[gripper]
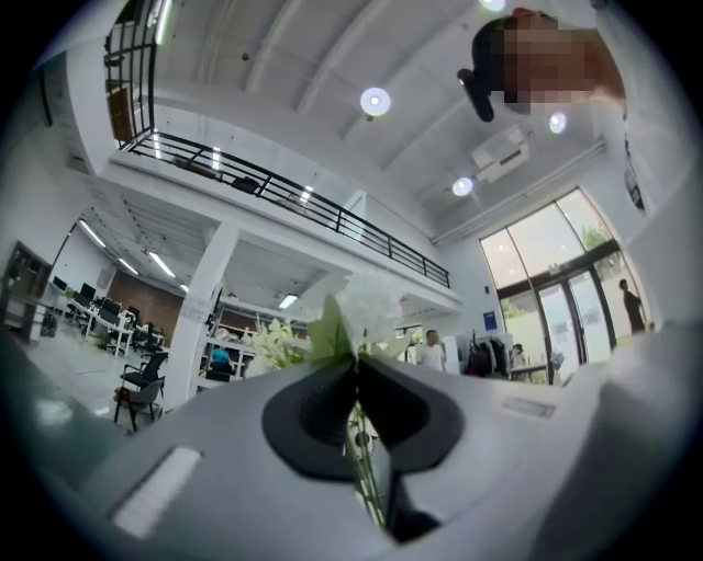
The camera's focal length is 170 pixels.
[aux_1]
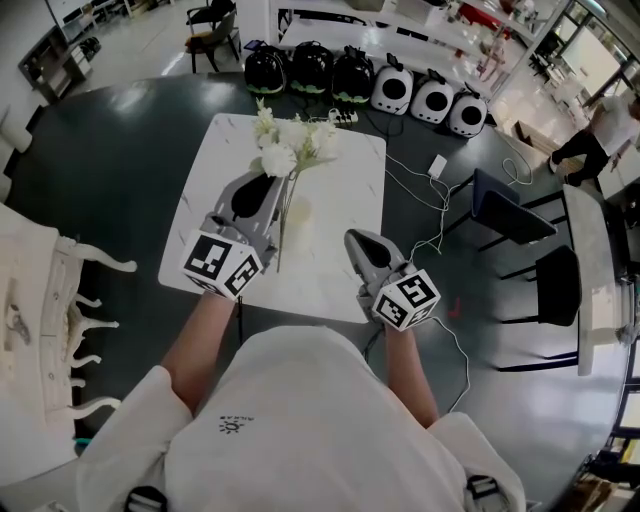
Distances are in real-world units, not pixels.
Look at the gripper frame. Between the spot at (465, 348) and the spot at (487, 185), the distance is 4.81 m.
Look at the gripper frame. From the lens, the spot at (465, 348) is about 3.65 m away.
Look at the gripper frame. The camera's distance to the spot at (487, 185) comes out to 3.85 m.
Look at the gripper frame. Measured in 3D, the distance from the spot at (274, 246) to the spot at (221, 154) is 2.07 m.
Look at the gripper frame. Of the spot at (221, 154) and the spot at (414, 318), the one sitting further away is the spot at (414, 318).
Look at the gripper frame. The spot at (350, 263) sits 2.44 m from the camera.
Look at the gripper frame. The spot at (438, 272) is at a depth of 4.57 m.
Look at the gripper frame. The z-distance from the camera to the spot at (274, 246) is 1.97 m.
